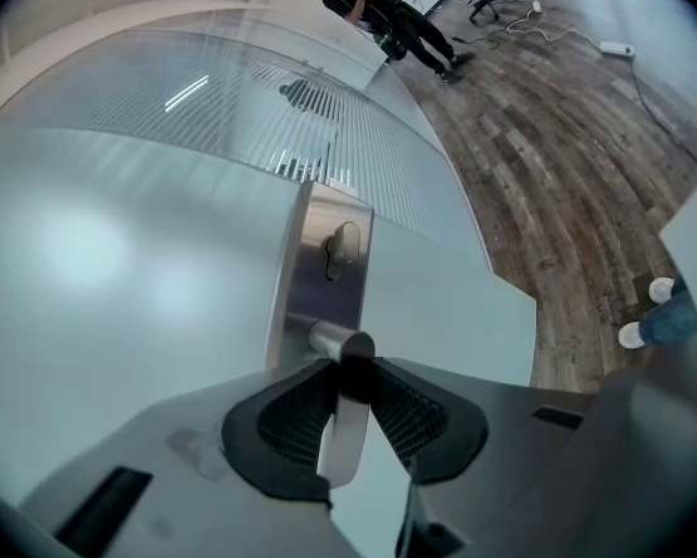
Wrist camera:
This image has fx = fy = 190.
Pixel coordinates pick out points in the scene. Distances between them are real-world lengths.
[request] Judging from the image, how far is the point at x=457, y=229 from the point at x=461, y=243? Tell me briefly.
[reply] Around 3.2 inches.
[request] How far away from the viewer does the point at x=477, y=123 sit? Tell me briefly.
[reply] Roughly 39.5 inches from the viewpoint.
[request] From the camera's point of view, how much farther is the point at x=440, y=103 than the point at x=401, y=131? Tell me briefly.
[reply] Something like 15.8 inches.
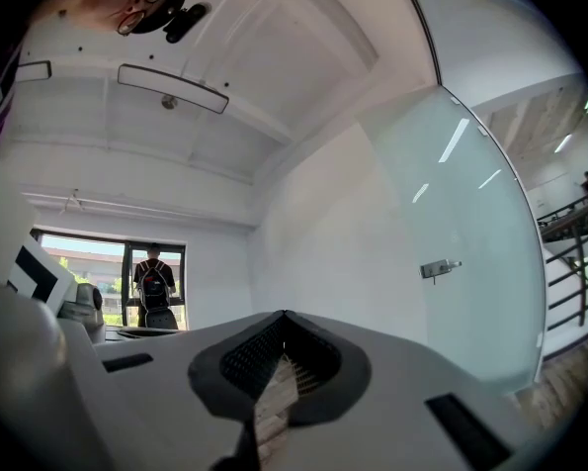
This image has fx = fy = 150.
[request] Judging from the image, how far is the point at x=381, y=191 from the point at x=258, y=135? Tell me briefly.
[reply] Around 79.6 inches.
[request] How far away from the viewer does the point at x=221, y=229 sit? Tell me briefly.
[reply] Roughly 89.9 inches from the viewpoint.
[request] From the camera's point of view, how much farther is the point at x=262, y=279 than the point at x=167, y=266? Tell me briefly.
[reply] Something like 27.2 inches.
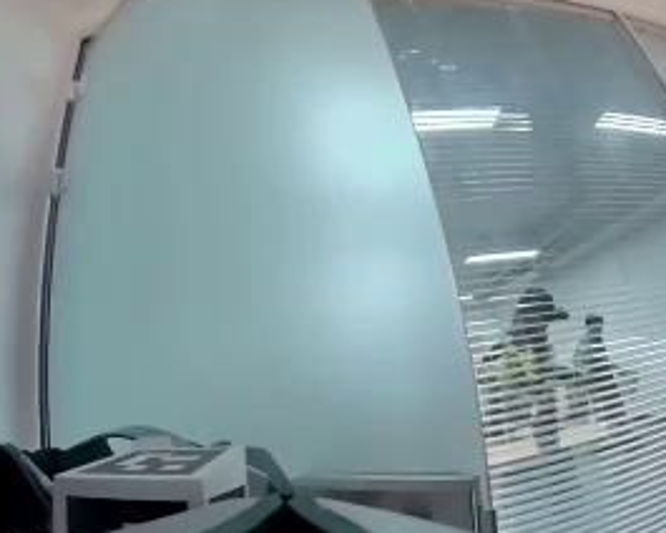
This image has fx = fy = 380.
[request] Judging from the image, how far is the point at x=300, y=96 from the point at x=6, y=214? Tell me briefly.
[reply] Around 32.9 inches.
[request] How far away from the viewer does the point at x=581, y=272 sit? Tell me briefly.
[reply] Roughly 33.4 inches from the viewpoint.
